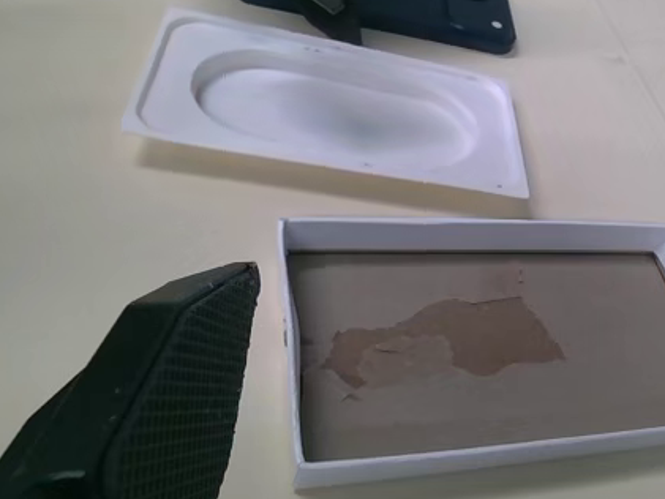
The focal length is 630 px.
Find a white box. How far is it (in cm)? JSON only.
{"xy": [302, 234], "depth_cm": 23.4}
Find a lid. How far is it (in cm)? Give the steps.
Location: (234, 87)
Edge pixels: (145, 70), (518, 140)
Size in pixels = √((518 − 145)² + (140 − 70)²) = 380 px
Real size ≈ 17.0 cm
Depth = focal length × real size ÷ size in pixels = 630 × 17.0 ÷ 380 = 28.2 cm
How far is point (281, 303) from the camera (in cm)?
21.9
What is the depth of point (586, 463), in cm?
21.2
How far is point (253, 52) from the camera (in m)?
0.29
